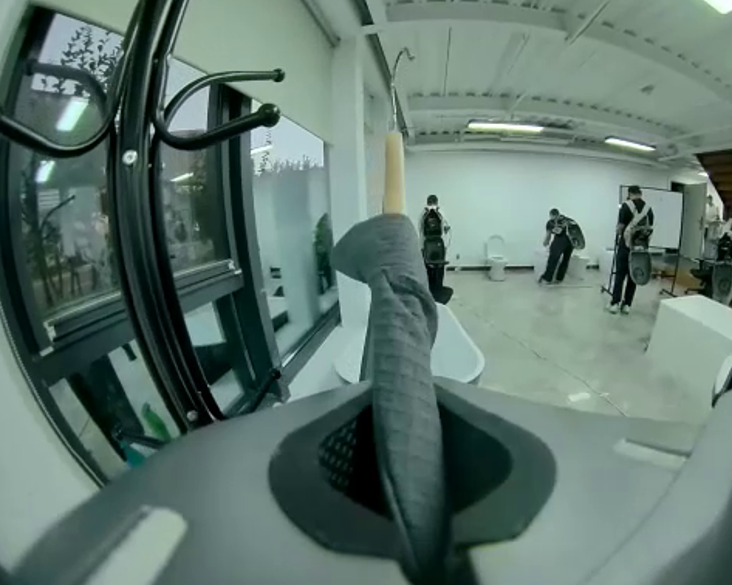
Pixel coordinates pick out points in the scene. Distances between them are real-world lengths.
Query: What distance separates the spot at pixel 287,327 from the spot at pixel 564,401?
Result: around 1.87 m
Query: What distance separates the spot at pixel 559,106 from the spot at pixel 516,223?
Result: around 2.11 m
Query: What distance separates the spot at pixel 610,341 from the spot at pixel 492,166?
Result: around 3.31 m
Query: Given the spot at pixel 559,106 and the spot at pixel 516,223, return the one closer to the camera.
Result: the spot at pixel 559,106
